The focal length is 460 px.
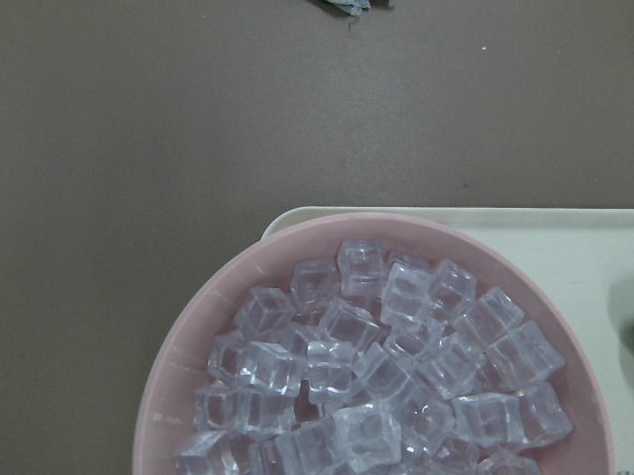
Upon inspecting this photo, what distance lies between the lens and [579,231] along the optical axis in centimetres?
32.8

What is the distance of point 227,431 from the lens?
8.71 inches

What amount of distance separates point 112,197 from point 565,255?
0.32 metres

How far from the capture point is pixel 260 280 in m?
0.23

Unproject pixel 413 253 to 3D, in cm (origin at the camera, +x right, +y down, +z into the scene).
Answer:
(4.9, 0.9, 23.6)

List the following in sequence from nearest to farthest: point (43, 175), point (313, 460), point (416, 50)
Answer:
point (313, 460) → point (43, 175) → point (416, 50)

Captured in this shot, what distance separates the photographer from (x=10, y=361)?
0.29 metres

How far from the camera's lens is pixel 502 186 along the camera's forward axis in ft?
1.10

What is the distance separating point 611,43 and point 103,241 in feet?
1.40

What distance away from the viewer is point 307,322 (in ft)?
0.80

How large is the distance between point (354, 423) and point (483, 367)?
7.0 cm

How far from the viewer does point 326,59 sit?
359mm

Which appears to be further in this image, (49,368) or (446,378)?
(49,368)

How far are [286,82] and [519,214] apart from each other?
19.9cm

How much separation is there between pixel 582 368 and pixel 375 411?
0.09m

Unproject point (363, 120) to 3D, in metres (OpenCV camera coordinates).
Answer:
(0.034, -0.088, 0.346)

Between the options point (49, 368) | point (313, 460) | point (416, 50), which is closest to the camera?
point (313, 460)

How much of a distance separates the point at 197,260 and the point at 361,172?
0.13 metres

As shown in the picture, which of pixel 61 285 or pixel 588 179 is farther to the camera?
pixel 588 179

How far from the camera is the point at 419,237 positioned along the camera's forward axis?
0.23 m

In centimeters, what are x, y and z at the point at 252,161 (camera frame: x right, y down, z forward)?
(-4.8, -5.4, 33.2)

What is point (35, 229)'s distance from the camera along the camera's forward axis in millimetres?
310

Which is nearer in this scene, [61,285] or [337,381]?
[337,381]
